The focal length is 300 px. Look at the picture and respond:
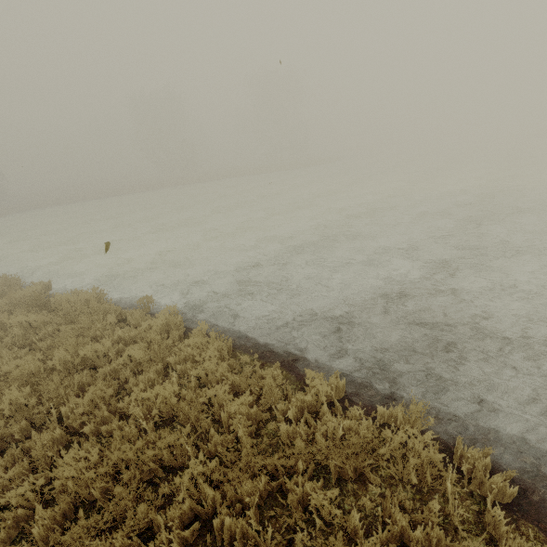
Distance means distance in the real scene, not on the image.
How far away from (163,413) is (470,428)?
4384mm

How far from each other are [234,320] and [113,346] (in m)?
2.67

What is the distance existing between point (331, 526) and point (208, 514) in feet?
4.38

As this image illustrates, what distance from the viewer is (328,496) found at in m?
3.04

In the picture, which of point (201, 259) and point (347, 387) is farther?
point (201, 259)

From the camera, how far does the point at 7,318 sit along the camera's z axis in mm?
7640

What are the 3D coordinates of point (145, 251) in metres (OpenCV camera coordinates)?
(-6.45, -1.11, 14.99)

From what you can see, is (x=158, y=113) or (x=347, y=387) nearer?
(x=347, y=387)

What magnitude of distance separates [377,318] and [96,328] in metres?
6.44

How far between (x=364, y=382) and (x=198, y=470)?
290cm

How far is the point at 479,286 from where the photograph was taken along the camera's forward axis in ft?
24.3

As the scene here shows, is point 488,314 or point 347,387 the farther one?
point 488,314

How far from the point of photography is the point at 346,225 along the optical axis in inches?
558

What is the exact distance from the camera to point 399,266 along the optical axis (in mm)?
9078

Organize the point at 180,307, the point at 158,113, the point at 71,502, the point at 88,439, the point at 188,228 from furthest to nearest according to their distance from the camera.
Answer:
1. the point at 158,113
2. the point at 188,228
3. the point at 180,307
4. the point at 88,439
5. the point at 71,502

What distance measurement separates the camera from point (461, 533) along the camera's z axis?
8.91 ft

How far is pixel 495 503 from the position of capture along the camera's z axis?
3073 millimetres

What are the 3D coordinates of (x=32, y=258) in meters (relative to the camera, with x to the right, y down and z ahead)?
(-13.13, -0.80, 16.23)

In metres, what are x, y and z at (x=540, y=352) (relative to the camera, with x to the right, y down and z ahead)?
(4.64, 1.38, 5.14)

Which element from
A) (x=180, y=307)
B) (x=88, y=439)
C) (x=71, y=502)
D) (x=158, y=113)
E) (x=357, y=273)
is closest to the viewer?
(x=71, y=502)

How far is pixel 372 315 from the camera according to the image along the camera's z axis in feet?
22.3
